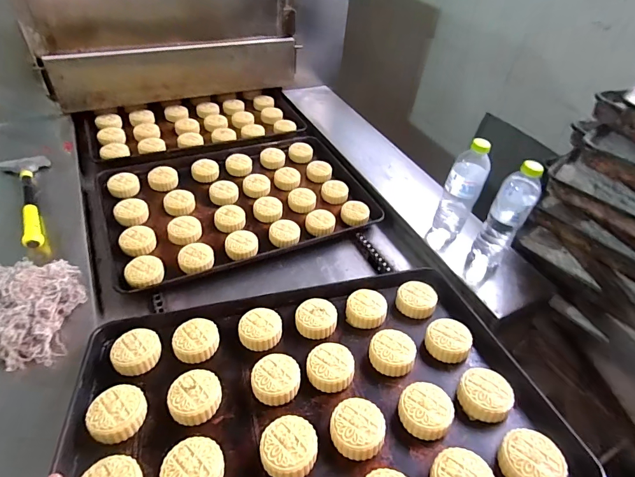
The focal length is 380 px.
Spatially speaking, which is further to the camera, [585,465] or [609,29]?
[609,29]

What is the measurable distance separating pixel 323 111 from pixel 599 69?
0.803m

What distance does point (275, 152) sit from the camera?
104.4cm

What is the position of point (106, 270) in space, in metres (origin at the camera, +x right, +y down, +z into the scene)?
(-0.416, 0.063, 0.743)

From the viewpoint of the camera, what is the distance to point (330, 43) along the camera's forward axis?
1.301m

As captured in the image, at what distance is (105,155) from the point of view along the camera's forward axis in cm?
96.7

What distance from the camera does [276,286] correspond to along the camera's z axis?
0.787 metres

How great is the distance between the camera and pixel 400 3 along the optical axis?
168.8 cm

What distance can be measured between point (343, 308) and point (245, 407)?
0.225 meters

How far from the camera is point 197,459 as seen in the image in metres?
0.430

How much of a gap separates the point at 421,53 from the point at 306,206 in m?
1.276

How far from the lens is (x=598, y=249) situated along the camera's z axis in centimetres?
78.3

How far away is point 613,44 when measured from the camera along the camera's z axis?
102.7 cm

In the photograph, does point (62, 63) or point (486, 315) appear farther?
point (62, 63)

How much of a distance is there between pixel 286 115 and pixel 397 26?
928mm

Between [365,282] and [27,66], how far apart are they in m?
1.103

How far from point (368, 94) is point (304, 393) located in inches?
69.30

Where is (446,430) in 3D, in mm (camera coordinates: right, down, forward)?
(161, 239, 472)

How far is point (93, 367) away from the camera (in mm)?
550

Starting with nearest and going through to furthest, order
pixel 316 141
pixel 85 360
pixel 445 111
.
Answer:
pixel 85 360
pixel 316 141
pixel 445 111

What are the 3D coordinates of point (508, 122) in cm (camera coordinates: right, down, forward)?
(69.7, -42.2, 137.9)

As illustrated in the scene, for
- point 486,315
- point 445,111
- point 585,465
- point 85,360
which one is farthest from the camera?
point 445,111
